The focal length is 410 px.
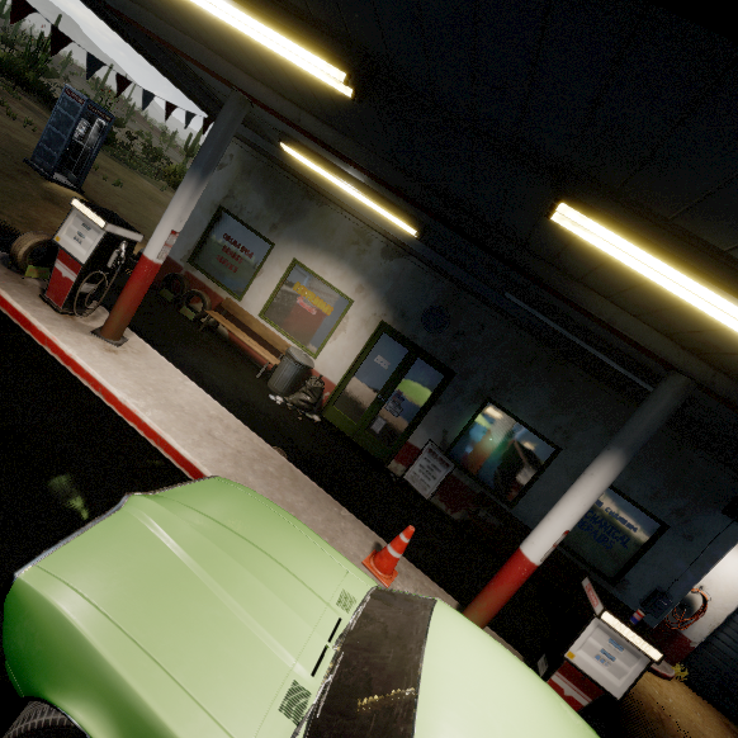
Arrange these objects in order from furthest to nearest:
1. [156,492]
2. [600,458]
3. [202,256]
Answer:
[202,256]
[600,458]
[156,492]

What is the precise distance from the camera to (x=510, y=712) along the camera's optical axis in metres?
2.40

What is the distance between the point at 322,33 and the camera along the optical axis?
280 cm

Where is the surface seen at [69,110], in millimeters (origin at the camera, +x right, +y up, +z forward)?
(-8953, 7701, 12083)

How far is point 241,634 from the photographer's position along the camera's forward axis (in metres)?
2.36

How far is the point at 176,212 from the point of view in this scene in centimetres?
557

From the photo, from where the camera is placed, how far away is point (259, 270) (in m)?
9.37

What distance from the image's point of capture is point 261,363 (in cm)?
947

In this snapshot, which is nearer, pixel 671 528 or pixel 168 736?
pixel 168 736

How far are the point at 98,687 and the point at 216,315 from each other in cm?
816

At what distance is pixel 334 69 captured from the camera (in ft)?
9.29

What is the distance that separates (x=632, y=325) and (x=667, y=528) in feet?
18.5

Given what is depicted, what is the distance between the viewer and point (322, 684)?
7.75 feet

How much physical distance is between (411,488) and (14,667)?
725cm

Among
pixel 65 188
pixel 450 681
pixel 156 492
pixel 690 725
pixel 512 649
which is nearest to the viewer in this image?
pixel 450 681

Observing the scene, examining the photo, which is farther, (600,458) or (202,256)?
(202,256)

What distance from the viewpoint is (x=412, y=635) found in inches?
106

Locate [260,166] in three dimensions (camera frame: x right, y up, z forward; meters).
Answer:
(-2.48, 4.63, 9.27)

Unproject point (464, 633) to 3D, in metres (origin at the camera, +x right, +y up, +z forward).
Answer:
(0.67, -1.86, 2.86)

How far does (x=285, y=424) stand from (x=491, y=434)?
13.6ft

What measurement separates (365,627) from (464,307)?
6.57 m

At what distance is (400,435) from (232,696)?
6.94m

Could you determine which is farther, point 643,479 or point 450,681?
point 643,479
